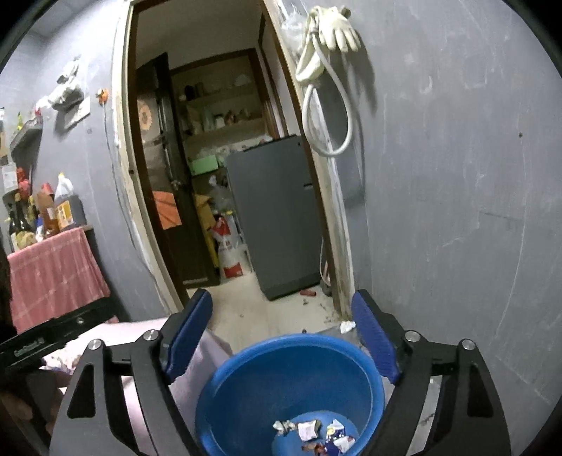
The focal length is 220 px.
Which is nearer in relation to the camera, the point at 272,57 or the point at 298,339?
the point at 298,339

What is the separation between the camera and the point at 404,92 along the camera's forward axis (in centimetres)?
36.5

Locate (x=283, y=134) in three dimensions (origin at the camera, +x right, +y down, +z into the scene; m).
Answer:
(0.045, -0.859, 1.740)

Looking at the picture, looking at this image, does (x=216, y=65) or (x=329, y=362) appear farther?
(x=216, y=65)

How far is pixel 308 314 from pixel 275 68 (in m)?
1.773

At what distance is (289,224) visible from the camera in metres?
1.135

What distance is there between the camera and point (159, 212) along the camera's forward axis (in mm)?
1417

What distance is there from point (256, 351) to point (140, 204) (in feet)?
2.157

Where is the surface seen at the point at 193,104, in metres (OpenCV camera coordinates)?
(-0.811, -1.232, 1.678)

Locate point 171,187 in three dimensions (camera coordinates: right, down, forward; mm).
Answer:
(-780, -336, 1419)

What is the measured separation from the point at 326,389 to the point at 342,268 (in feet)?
1.793

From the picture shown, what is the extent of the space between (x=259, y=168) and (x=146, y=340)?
1.049 metres

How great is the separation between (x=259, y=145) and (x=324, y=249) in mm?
655

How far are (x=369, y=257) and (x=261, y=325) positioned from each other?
63.9 cm

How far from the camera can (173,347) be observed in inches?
2.55

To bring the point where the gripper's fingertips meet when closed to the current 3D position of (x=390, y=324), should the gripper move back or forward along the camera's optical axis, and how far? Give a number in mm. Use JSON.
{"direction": "back", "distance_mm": 50}

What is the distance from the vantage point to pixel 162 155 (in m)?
1.356

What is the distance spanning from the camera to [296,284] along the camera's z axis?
48.54 inches

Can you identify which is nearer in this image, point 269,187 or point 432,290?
point 432,290

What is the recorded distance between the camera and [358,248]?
2.634 ft

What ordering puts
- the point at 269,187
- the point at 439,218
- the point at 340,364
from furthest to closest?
1. the point at 269,187
2. the point at 439,218
3. the point at 340,364

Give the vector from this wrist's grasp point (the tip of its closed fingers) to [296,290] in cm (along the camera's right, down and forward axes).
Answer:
(10.3, 29.9, 112.0)

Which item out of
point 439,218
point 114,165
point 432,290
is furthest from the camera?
point 114,165

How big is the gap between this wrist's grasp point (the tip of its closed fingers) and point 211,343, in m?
0.277

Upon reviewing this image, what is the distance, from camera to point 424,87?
0.983 feet

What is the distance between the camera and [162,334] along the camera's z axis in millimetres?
68

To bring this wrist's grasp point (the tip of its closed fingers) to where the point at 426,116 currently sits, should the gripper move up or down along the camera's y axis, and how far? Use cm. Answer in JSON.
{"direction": "up", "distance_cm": 29.3}
